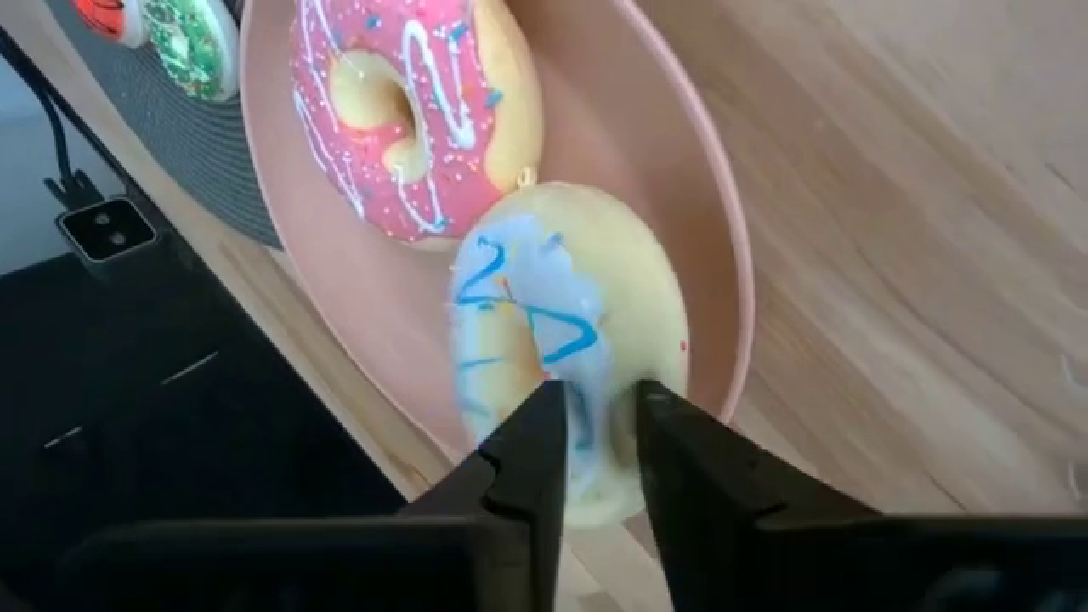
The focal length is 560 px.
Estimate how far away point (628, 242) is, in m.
0.107
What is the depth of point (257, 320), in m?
0.387
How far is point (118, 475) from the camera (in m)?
0.680
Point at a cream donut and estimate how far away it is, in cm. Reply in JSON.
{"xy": [565, 289], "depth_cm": 10.6}
